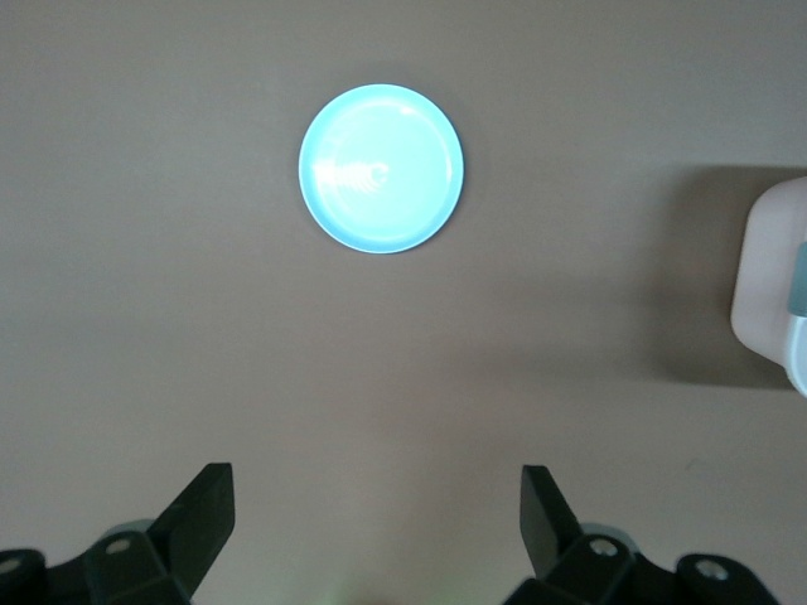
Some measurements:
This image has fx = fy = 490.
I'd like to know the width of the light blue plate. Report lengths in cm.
18.8
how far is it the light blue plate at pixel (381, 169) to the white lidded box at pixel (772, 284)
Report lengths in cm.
42.4
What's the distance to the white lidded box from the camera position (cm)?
48.4
